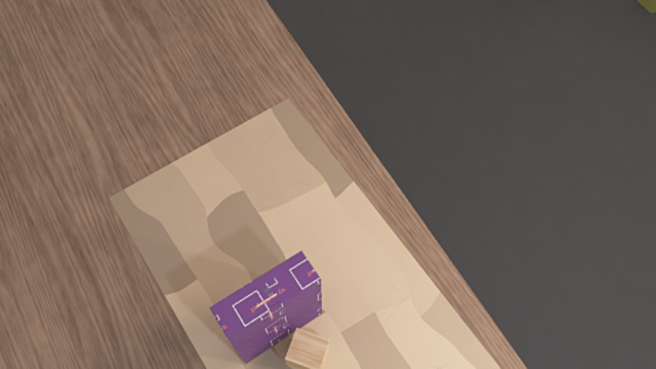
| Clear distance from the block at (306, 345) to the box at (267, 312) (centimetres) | 0.5 centimeters |
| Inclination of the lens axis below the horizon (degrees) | 64 deg |
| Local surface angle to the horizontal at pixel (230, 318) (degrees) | 0 deg |
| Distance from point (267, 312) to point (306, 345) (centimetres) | 11.4 centimeters |
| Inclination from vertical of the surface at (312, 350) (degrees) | 90 deg |
